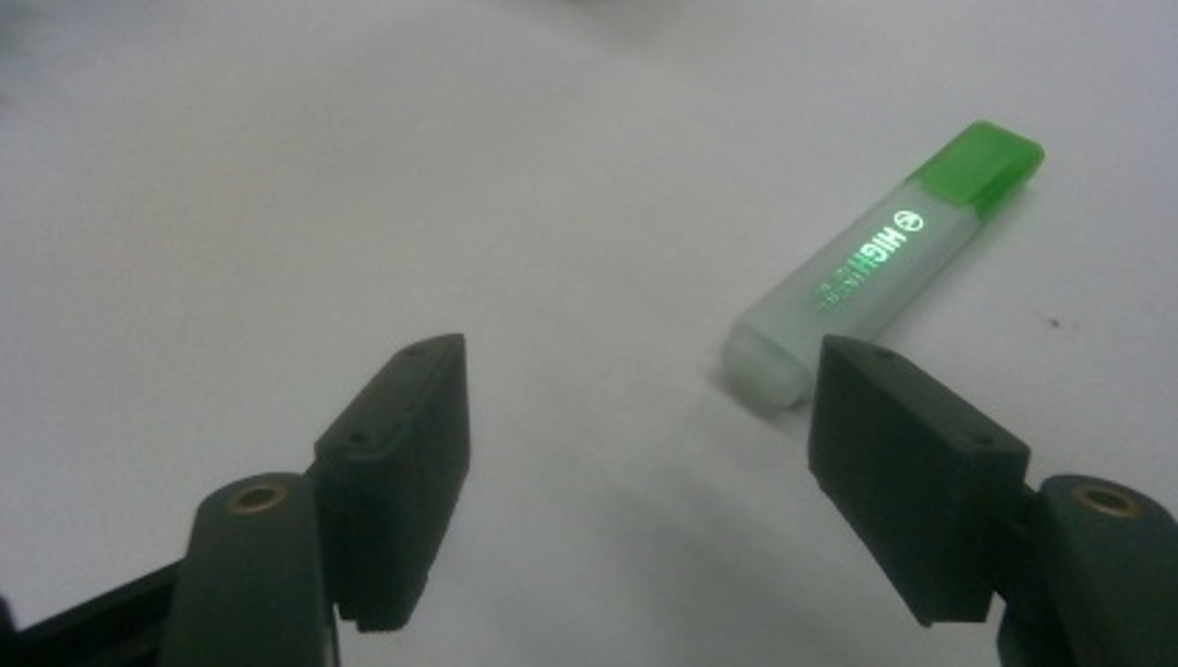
- Width across the highlighter, please. Give it in mm.
= 26
- What's the depth to the highlighter (mm)?
= 159
